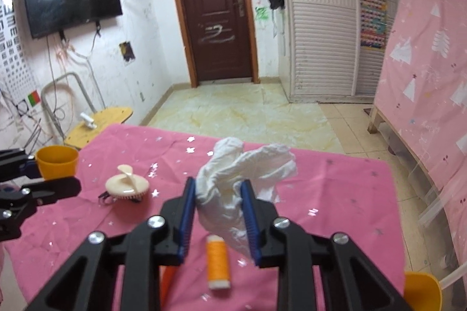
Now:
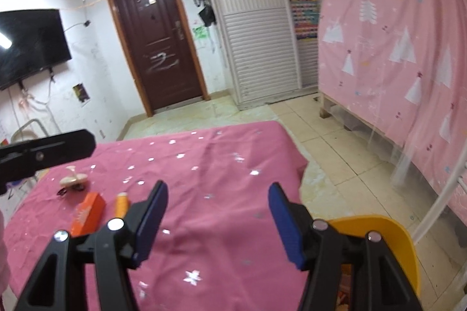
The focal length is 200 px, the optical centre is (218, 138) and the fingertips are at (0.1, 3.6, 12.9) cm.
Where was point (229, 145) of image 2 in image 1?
[347, 187]
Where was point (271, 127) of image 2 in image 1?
[386, 173]
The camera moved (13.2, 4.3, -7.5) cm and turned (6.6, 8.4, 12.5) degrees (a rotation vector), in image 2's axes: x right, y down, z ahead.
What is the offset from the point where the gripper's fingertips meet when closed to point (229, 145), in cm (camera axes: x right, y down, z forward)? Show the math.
Same point in image 1: (347, 187)
Lens distortion: too large to triangulate
Estimated depth ≈ 30.7 cm
Right of the camera = (x - centre x) × depth / focal length = (229 - 218) × 30.7 / 200 = 1.7 cm
Down from the camera = (y - centre y) × depth / focal length = (145 - 138) × 30.7 / 200 = 1.1 cm
Offset = (right, down, depth) - fingertips = (1.7, 1.1, 30.7) - (0.1, 3.6, 12.9) = (1.6, -2.5, 17.8) cm
If I closed now, would that point be between the fingertips? no
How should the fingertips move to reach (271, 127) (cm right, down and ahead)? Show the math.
Same point in image 1: (386, 173)
Lens distortion: too large to triangulate
Estimated depth ≈ 32.2 cm
Right of the camera ≈ 8.8 cm
Down from the camera ≈ -1.8 cm
Offset = (right, down, depth) - fingertips = (8.8, -1.8, 32.2) - (0.1, 3.6, 12.9) = (8.7, -5.4, 19.3) cm
If I closed now, would that point be between the fingertips? no
